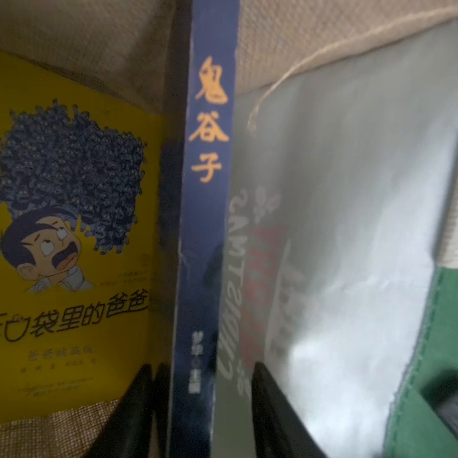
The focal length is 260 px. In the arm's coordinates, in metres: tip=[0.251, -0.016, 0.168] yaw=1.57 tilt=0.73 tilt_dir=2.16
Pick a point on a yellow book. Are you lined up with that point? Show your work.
Yellow book: pixel (13, 258)
Spot straight below the gripper: (107, 288)
Offset right in the image ≈ -0.054 m
Offset up in the image ≈ 0.028 m
Image right, in the arm's axes = (cos(yaw), sin(yaw)) = (cos(1.57), sin(1.57)) = (0.001, 1.000)
Image up, in the arm's axes = (-sin(yaw), cos(yaw)) = (-1.000, 0.001)
Move = offset right * image right + offset up * image up = -0.054 * (0.001, 1.000) + 0.028 * (-1.000, 0.001) = (-0.028, -0.054) m
Target = tip + move = (0.251, -0.016) + (-0.028, -0.054) = (0.223, -0.070) m
Distance to move = sqrt((-0.028)^2 + (-0.054)^2) = 0.061 m
Lined up (within 0.02 m)? 0.061 >= 0.02, so no
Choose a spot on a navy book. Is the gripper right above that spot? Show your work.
Navy book: pixel (205, 199)
Spot straight below the gripper: (107, 288)
Offset right in the image ≈ -0.013 m (measured parallel to the ground, though from here the point appears right of the landing spot)
Offset up in the image ≈ 0.060 m
Image right, in the arm's axes = (cos(yaw), sin(yaw)) = (cos(1.57), sin(1.57)) = (0.001, 1.000)
Image up, in the arm's axes = (-sin(yaw), cos(yaw)) = (-1.000, 0.001)
Move = offset right * image right + offset up * image up = -0.013 * (0.001, 1.000) + 0.060 * (-1.000, 0.001) = (-0.060, -0.013) m
Target = tip + move = (0.251, -0.016) + (-0.060, -0.013) = (0.191, -0.029) m
Distance to move = sqrt((-0.060)^2 + (-0.013)^2) = 0.061 m
Lined up (within 0.02 m)? 0.061 >= 0.02, so no
